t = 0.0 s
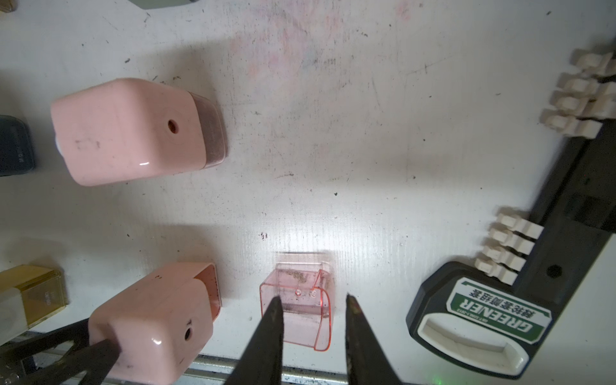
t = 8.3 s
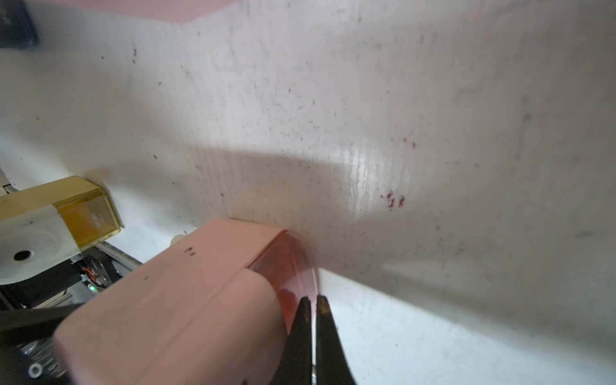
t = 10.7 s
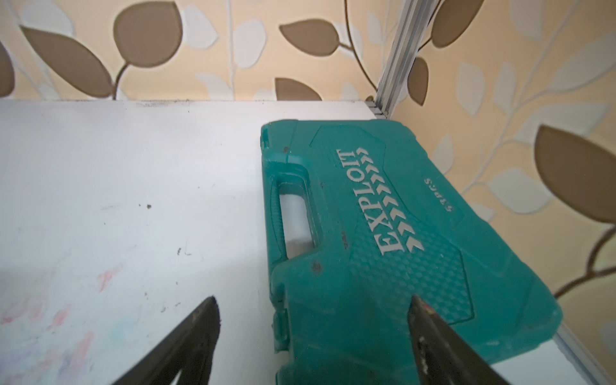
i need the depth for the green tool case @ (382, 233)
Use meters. 0.171
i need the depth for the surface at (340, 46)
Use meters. 0.411
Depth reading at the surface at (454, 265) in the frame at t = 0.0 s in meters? 0.174
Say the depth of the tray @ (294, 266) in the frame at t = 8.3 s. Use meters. 0.111
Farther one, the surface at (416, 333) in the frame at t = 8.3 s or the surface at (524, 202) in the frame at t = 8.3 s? surface at (416, 333) in the frame at t = 8.3 s
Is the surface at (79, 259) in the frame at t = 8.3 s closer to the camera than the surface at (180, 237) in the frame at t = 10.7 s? nope
